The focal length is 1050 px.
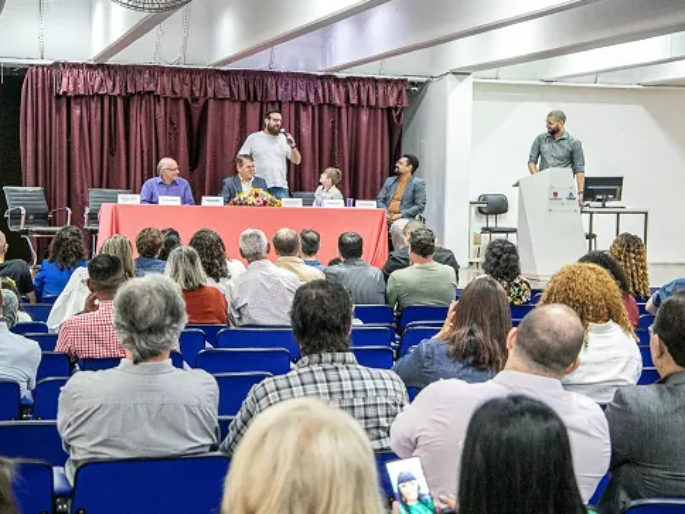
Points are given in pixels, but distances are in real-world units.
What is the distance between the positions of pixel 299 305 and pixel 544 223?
294 inches

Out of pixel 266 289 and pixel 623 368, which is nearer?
pixel 623 368

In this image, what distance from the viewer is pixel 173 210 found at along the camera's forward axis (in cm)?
997

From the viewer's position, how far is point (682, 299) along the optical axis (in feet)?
9.17

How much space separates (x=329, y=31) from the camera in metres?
12.3

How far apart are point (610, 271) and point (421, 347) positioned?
2064 millimetres

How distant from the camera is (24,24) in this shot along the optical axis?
1228 centimetres

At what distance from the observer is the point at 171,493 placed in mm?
2706

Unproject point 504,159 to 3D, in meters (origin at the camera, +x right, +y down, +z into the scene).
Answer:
(2.20, -1.32, 14.19)

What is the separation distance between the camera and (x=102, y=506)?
2.68 metres

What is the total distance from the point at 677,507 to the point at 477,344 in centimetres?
128

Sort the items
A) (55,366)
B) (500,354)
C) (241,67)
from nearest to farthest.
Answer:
(500,354) → (55,366) → (241,67)

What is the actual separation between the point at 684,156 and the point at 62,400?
1313cm

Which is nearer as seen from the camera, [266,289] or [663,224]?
[266,289]

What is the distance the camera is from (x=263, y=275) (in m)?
5.81

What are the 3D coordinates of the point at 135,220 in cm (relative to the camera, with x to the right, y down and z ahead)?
(-196, -35, 994)

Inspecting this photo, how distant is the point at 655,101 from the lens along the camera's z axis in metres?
14.6

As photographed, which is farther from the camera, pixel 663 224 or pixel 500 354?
pixel 663 224

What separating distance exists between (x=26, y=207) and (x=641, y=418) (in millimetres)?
10211

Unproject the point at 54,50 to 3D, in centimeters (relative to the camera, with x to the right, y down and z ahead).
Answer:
(-338, -243, 1239)

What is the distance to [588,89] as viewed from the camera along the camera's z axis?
1435 cm

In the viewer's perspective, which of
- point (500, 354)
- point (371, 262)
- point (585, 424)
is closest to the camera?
point (585, 424)

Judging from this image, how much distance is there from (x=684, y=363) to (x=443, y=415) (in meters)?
0.65
